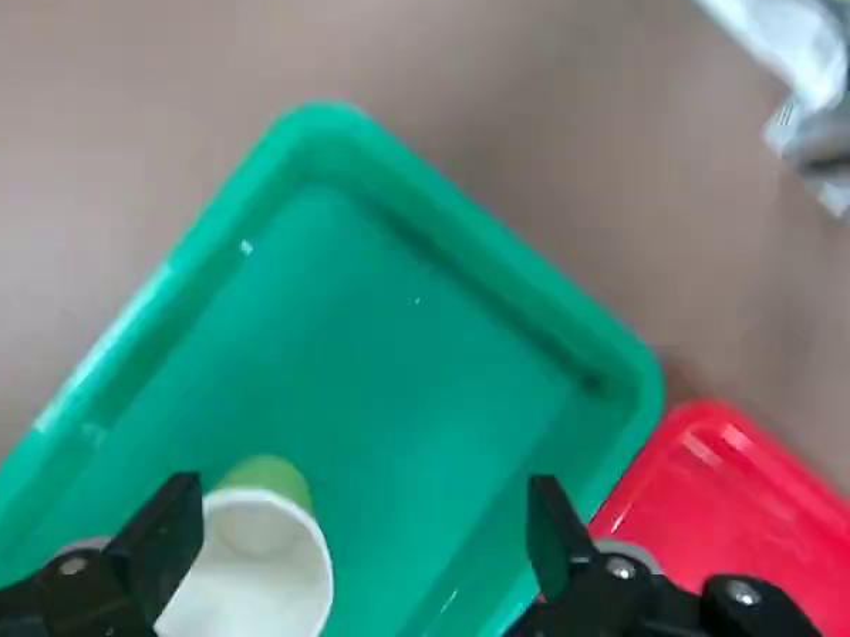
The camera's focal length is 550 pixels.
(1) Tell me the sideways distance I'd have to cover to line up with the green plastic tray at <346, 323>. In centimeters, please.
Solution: left: 2.4
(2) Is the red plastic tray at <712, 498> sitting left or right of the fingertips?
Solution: right
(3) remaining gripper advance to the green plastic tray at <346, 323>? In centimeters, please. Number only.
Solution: 16.0
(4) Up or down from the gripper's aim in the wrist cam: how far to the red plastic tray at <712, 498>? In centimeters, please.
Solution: down: 9.4
